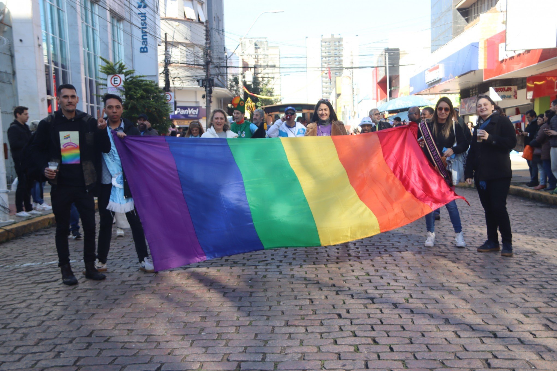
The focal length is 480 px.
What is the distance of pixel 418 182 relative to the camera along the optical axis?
6.22 m

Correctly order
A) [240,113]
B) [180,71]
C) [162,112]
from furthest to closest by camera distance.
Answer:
[180,71]
[162,112]
[240,113]

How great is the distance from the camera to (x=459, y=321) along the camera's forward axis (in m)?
3.79

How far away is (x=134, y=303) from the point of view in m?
4.39

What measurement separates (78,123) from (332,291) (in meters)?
3.13

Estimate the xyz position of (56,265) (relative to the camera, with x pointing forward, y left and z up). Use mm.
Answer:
(5965, 2743, -985)

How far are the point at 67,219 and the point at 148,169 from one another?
1.00 m

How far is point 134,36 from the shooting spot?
100 ft

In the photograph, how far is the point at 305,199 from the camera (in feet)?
18.5

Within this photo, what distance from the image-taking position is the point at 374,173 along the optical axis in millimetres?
6152

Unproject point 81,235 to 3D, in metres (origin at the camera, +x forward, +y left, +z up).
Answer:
(7.93, 3.24, -0.83)

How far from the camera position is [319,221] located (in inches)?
217

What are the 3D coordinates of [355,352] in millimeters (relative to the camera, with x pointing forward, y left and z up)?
(3301, -530, -1144)

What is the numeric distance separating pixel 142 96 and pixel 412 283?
47.9ft

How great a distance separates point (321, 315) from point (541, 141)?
9.03m

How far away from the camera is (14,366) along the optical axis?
3.19 m

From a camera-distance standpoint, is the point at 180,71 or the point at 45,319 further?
the point at 180,71

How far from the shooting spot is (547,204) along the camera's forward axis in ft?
33.8

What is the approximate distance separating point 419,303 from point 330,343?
3.81 feet

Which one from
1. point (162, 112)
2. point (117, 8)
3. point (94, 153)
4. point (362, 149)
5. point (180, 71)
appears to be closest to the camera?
point (94, 153)

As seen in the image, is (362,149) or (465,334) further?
(362,149)

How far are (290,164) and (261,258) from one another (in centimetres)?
125

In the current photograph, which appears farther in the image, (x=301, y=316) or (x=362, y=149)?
(x=362, y=149)
